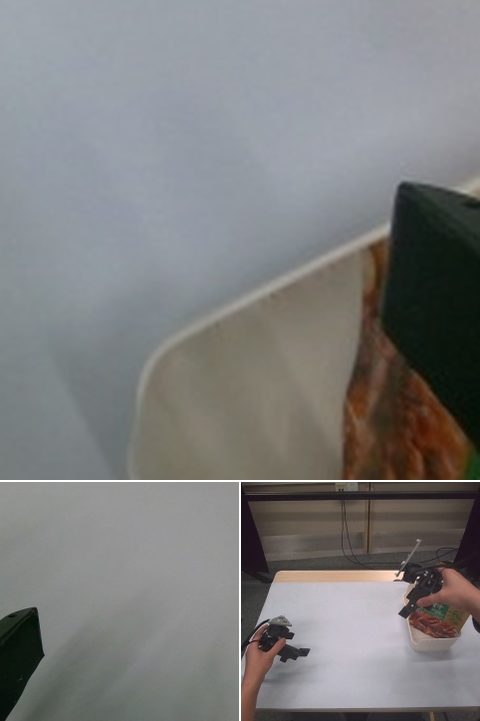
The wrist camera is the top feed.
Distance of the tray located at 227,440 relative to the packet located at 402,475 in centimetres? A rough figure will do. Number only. 7
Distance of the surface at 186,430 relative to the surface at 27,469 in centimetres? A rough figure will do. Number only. 7
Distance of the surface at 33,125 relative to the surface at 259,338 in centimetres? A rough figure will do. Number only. 13
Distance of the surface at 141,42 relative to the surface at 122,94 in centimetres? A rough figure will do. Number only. 2
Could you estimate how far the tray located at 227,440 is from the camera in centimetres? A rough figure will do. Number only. 30
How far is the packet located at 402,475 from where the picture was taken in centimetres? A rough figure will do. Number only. 27
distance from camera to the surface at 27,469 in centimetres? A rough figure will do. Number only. 29
